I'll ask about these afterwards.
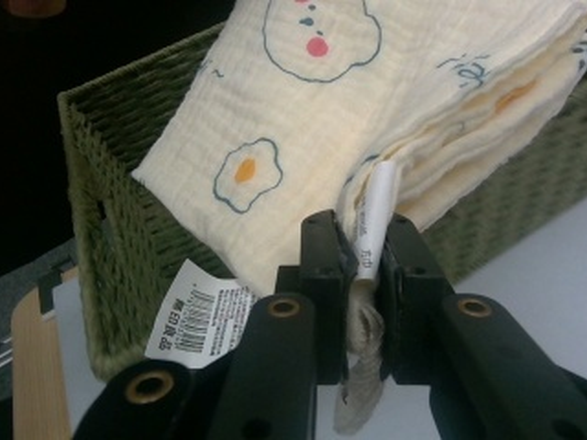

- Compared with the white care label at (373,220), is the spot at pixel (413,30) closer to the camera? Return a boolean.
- false
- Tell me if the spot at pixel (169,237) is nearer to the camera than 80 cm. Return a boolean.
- true
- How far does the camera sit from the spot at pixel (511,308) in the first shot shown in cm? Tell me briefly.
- Its depth is about 24.4 cm.
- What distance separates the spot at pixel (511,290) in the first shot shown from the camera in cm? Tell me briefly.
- The spot at pixel (511,290) in the first shot shown sits about 25.1 cm away.
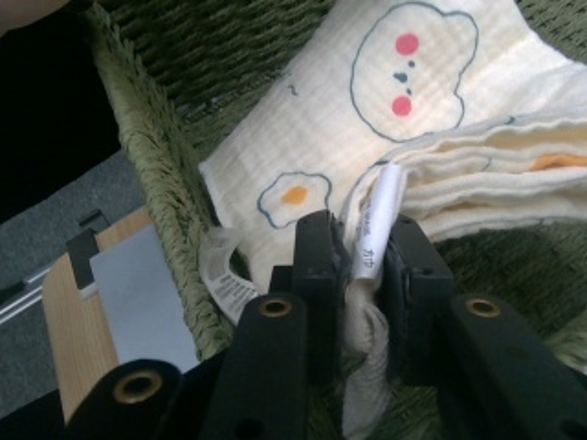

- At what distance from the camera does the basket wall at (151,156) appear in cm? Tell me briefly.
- Roughly 12.9 cm.
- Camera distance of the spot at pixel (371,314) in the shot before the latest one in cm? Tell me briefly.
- It's about 8.4 cm away.
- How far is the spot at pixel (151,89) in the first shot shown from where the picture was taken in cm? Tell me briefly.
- It's 34.7 cm away.
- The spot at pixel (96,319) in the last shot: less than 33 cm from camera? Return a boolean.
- true
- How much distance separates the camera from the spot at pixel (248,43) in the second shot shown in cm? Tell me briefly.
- About 28.1 cm.
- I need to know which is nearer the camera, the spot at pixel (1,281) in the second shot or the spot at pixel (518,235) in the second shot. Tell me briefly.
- Going with the spot at pixel (518,235) in the second shot.
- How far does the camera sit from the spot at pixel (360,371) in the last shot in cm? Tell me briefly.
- Around 8.4 cm.
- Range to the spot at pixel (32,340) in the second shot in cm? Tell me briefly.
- 106.3 cm, roughly.
